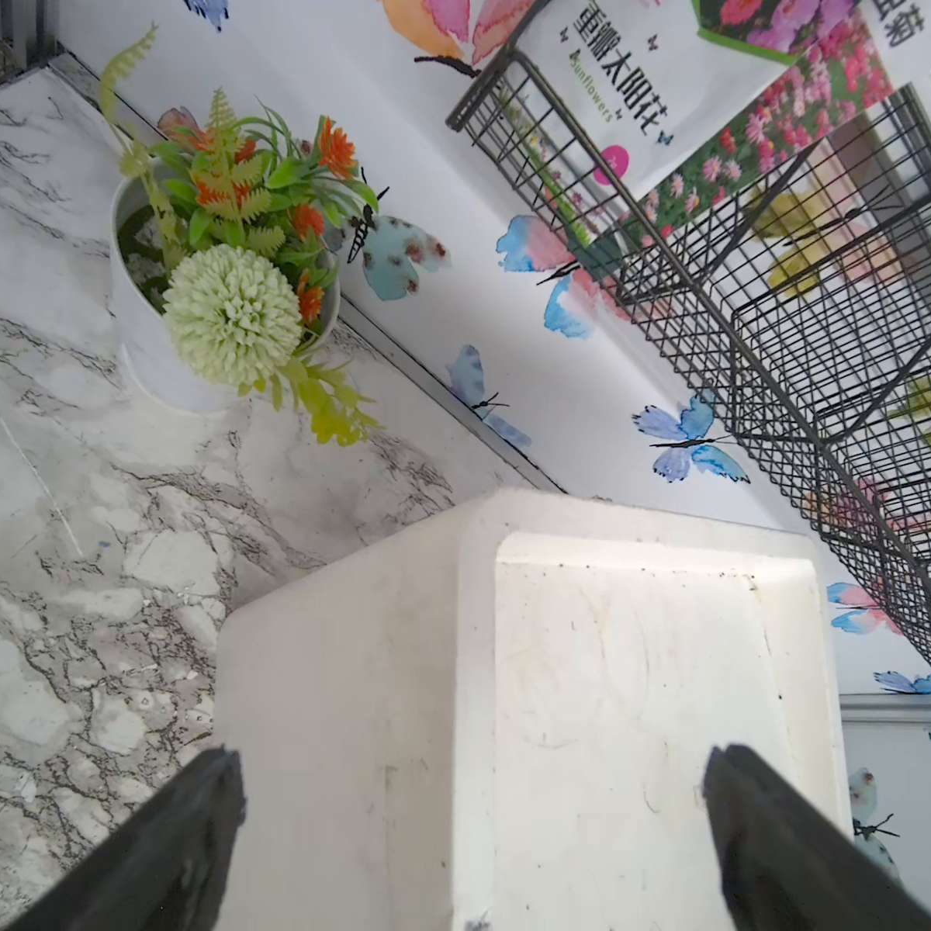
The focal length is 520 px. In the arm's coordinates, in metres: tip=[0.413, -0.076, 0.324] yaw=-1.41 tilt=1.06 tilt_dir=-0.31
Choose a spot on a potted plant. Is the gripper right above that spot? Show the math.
Potted plant: at (226, 205)
Going straight down, the gripper lands at: (145, 740)
Offset right in the picture: about -0.042 m (measured in the arm's xy plane; from this camera angle, the point appears right of the landing spot)
Offset up in the picture: about 0.236 m
Picture right, in the arm's axes = (cos(yaw), sin(yaw)) = (cos(-1.41), sin(-1.41)) = (0.160, -0.987)
Picture up, in the arm's axes = (-sin(yaw), cos(yaw)) = (0.987, 0.160)
Move = offset right * picture right + offset up * picture up = -0.042 * (0.160, -0.987) + 0.236 * (0.987, 0.160) = (0.226, 0.079) m
Goal = tip + move = (0.413, -0.076) + (0.226, 0.079) = (0.639, 0.003) m
Distance to move = sqrt(0.226^2 + 0.079^2) = 0.239 m
Lined up (within 0.02 m)? 0.239 >= 0.02, so no
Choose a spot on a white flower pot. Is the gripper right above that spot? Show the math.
White flower pot: at (170, 382)
Going straight down, the gripper lands at: (145, 740)
Offset right in the picture: about -0.037 m (measured in the arm's xy plane; from this camera angle, the point appears right of the landing spot)
Offset up in the picture: about 0.199 m
Picture right, in the arm's axes = (cos(yaw), sin(yaw)) = (cos(-1.41), sin(-1.41)) = (0.160, -0.987)
Picture up, in the arm's axes = (-sin(yaw), cos(yaw)) = (0.987, 0.160)
Move = offset right * picture right + offset up * picture up = -0.037 * (0.160, -0.987) + 0.199 * (0.987, 0.160) = (0.190, 0.068) m
Goal = tip + move = (0.413, -0.076) + (0.190, 0.068) = (0.603, -0.008) m
Distance to move = sqrt(0.190^2 + 0.068^2) = 0.202 m
Lined up (within 0.02 m)? 0.202 >= 0.02, so no
